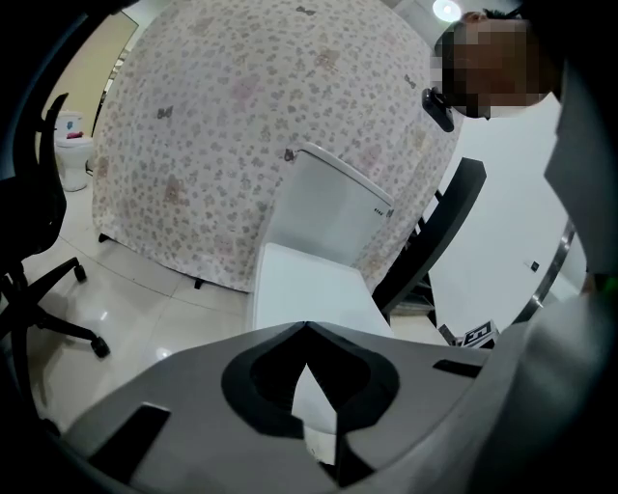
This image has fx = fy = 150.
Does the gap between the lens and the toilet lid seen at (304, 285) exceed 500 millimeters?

no

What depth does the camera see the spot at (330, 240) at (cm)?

46.0 centimeters

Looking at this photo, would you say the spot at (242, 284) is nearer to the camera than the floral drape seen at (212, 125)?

no

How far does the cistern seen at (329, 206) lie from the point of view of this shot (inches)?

15.8 inches

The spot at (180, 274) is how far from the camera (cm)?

55.4 centimeters

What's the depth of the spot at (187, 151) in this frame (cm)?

39.1 centimeters

